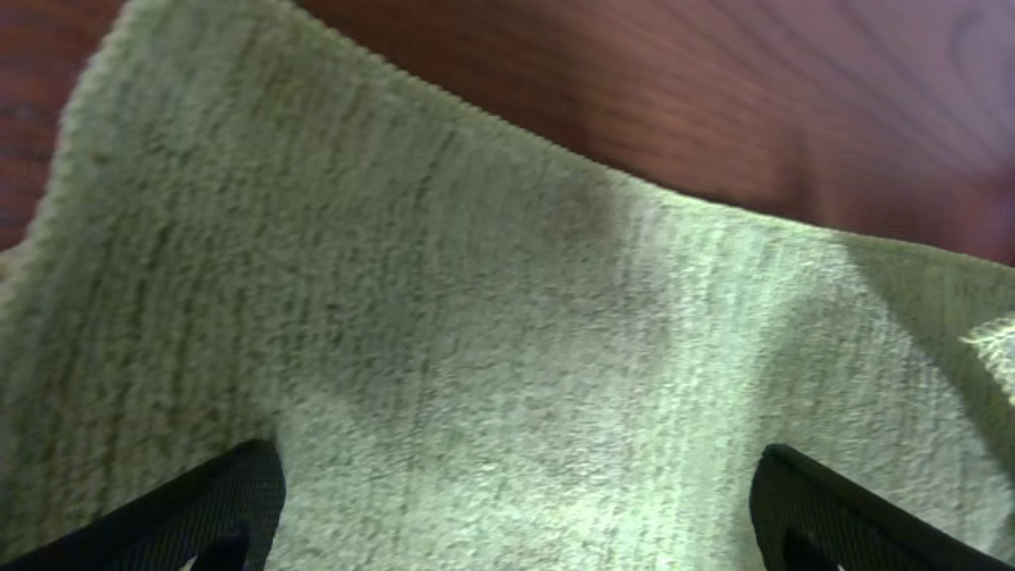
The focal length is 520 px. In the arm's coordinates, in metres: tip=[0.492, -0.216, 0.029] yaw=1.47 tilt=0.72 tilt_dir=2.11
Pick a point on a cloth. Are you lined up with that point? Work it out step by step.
Cloth: pixel (524, 340)
Going straight down, the gripper lands at: (434, 424)
Gap right in the picture ≈ 0.025 m
Gap up in the picture ≈ 0.018 m
Picture right, in the arm's axes = (cos(yaw), sin(yaw)) = (cos(1.47), sin(1.47)) = (0.101, 0.995)
Picture up, in the arm's axes = (-sin(yaw), cos(yaw)) = (-0.995, 0.101)
Move = gap right * picture right + gap up * picture up = 0.025 * (0.101, 0.995) + 0.018 * (-0.995, 0.101) = (-0.015, 0.027) m
Goal = tip + move = (0.492, -0.216) + (-0.015, 0.027) = (0.477, -0.189) m
Distance to move = sqrt((-0.015)^2 + 0.027^2) = 0.031 m
Lined up (within 0.02 m)? 0.031 >= 0.02, so no
